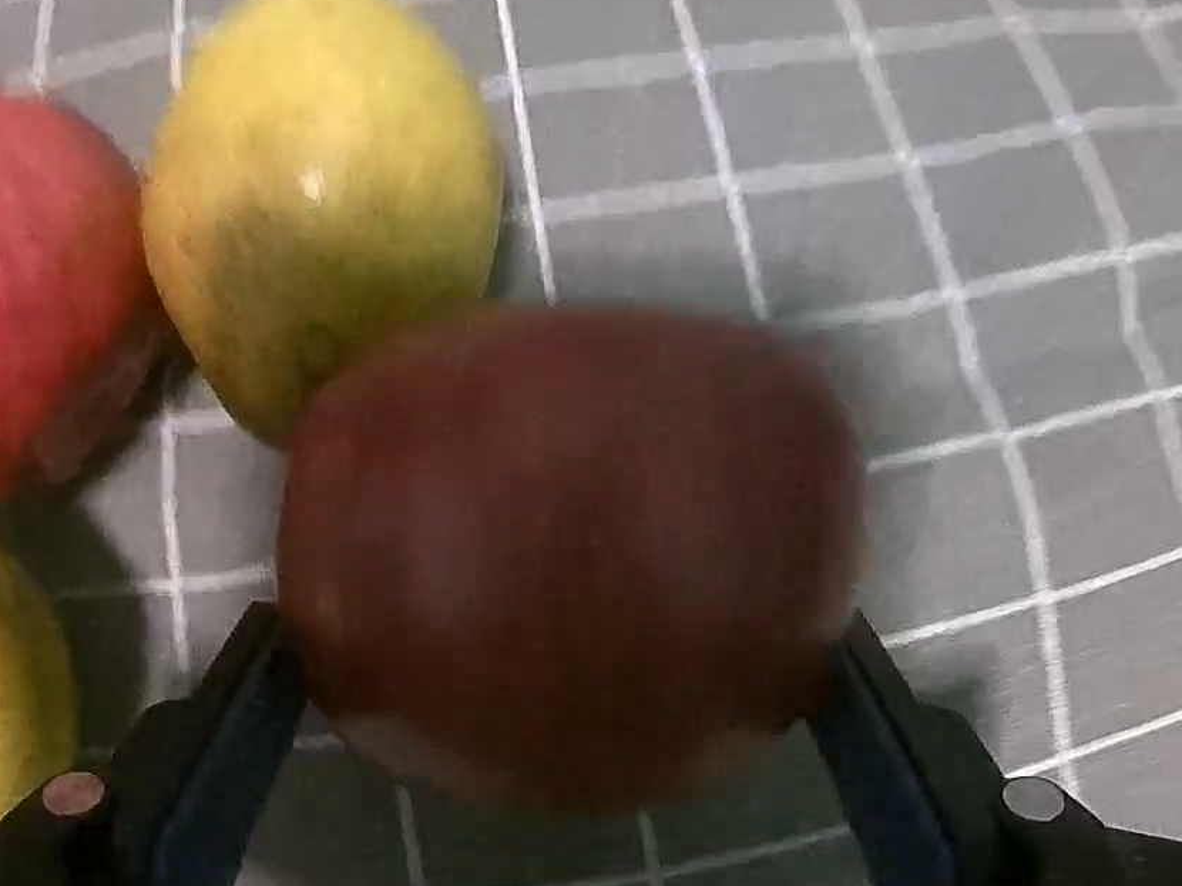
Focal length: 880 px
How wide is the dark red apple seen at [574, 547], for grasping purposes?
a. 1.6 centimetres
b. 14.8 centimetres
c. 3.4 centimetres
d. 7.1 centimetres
d. 7.1 centimetres
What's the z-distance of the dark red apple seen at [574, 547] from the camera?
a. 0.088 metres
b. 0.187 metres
a. 0.088 metres
